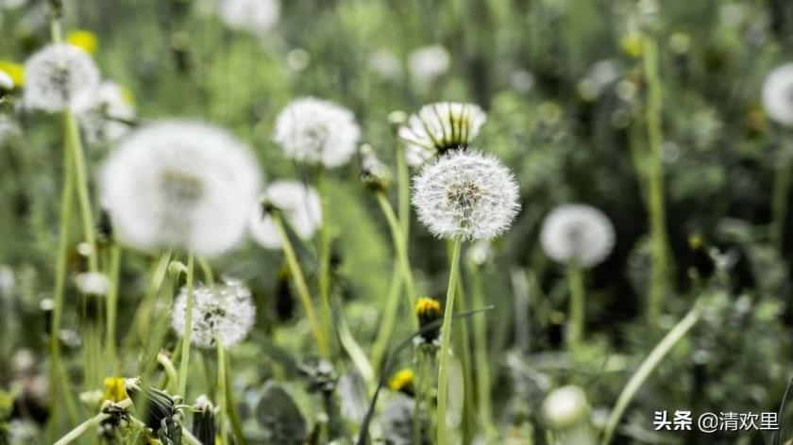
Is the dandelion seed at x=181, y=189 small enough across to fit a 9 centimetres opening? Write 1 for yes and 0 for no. 1
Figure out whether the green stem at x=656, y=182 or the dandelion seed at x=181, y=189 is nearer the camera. The dandelion seed.
